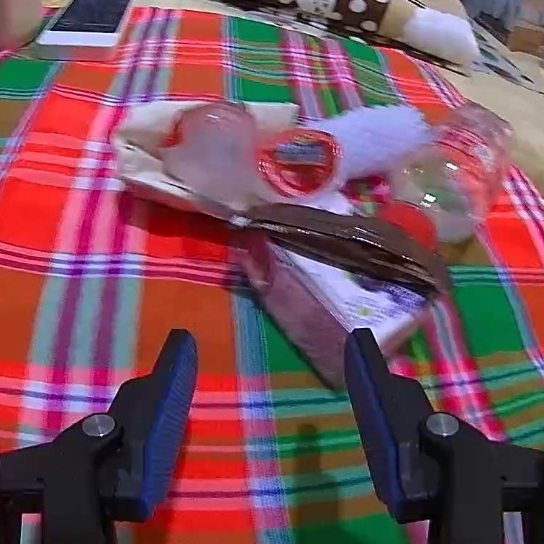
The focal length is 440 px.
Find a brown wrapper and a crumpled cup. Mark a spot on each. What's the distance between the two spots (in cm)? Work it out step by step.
Brown wrapper: pixel (351, 236), depth ≈ 17.1 cm
Crumpled cup: pixel (214, 146), depth ≈ 19.5 cm
Offset in the image plane ≈ 6.9 cm
Depth offset = 19.5 - 17.1 = 2.4 cm
Straight-line distance = sqrt(offset in the image plane^2 + depth offset^2) = sqrt(6.9^2 + 2.4^2) = 7.3 cm
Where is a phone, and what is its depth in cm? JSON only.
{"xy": [84, 20], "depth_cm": 34.1}
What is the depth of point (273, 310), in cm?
18.3
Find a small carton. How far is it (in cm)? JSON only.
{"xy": [337, 304], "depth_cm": 15.8}
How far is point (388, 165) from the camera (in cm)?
24.7
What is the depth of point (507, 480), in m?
0.063
